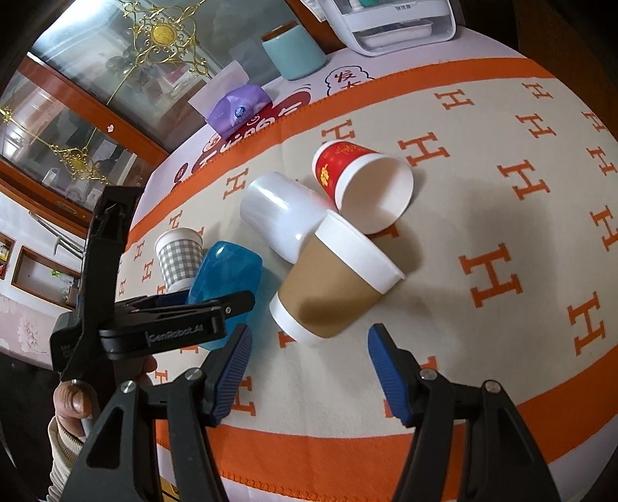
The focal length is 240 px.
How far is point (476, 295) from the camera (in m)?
0.147
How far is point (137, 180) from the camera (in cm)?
130.0
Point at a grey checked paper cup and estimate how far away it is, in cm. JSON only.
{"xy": [179, 250], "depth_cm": 26.0}
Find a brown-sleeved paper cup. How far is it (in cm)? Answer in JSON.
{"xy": [340, 276], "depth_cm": 14.4}
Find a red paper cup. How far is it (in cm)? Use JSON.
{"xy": [370, 185], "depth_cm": 17.3}
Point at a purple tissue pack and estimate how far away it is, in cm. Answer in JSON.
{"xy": [245, 102], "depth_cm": 38.3}
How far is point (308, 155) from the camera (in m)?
0.285
